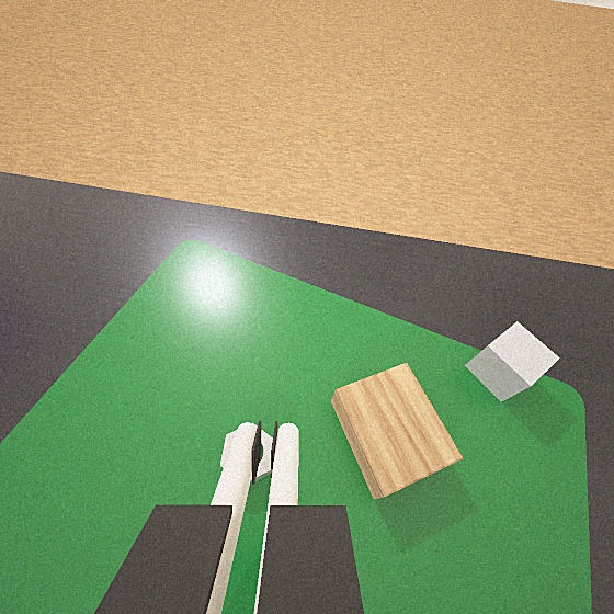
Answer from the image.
Seen from the camera, which is farther off, the block near x=393, y=430 or pixel x=386, y=121?
Answer:
pixel x=386, y=121
Could you work out the distance between the block near x=393, y=430 and the cube near x=512, y=362? I need it in centimeters.
Answer:
8.3
Of pixel x=284, y=46 and pixel x=402, y=351, which one is farther from the camera?
Answer:
pixel x=284, y=46
How far off is pixel x=404, y=377 from whoever took this picture? I need it in centimeters.
Answer:
19.0
How far is pixel x=238, y=70 from pixel x=284, y=46? I need it in centimeters.
Answer:
47.6
How far into the scene is the cube near x=512, y=362, counting from the camera? I need it in centimeters.
Answer:
19.3
Depth estimate for pixel x=74, y=116, please. I need it in centimeters.
Answer:
166.2
